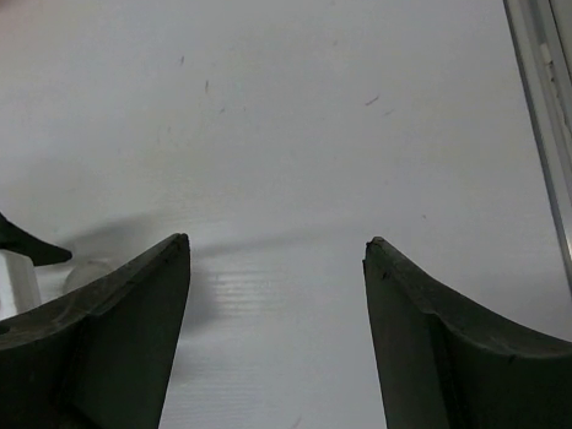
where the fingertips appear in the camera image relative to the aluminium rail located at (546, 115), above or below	below
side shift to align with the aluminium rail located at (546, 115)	right: 21 cm
